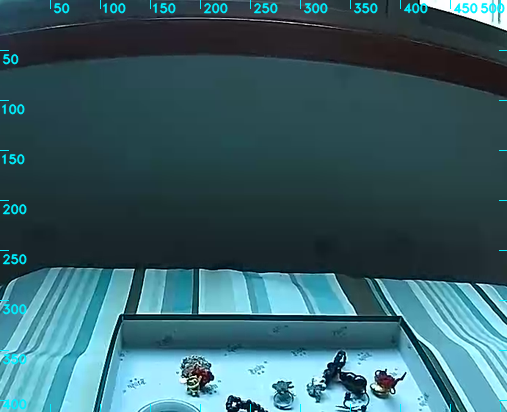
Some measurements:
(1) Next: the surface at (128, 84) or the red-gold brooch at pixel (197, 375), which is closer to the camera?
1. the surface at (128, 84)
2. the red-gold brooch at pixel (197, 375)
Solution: 2
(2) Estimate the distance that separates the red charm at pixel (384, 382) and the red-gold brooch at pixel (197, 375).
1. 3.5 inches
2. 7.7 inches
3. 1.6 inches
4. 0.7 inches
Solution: 2
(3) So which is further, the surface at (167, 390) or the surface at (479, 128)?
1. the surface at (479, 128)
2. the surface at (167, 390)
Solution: 1
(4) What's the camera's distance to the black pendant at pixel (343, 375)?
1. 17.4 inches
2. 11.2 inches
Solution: 1
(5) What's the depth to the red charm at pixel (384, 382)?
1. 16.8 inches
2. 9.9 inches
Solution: 1
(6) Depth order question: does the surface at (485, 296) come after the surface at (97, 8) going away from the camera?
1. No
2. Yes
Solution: 1
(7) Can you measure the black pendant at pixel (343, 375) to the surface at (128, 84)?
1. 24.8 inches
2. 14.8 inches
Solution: 1
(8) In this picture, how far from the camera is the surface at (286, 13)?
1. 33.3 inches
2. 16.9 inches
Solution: 1
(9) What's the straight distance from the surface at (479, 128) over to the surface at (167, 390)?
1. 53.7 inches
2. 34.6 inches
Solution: 2
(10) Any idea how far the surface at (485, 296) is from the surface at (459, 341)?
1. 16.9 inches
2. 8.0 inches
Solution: 2
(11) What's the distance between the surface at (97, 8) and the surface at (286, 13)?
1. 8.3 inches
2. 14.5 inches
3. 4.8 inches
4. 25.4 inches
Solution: 2
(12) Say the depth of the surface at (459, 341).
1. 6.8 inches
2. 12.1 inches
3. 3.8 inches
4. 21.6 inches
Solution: 4
